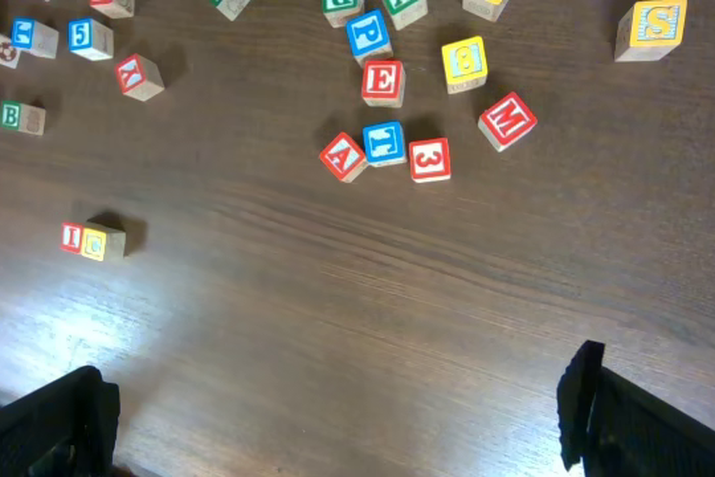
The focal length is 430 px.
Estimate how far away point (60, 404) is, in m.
0.081
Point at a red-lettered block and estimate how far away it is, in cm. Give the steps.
Pixel: (428, 151)
Edge pixels: (427, 141), (432, 180)
Apparent size = √((432 − 427)² + (180 − 141)²) = 39 px
Real size ≈ 3.2 cm
Distance = focal length × real size / apparent size = 430 × 3.2 / 39 = 35.3 cm
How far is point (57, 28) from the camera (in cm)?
48.8
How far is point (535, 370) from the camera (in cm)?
35.5
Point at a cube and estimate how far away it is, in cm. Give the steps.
Pixel: (507, 121)
Edge pixels: (494, 106), (519, 138)
Apparent size = √((519 − 494)² + (138 − 106)²) = 41 px
Real size ≈ 3.1 cm
Distance = focal length × real size / apparent size = 430 × 3.1 / 41 = 32.5 cm
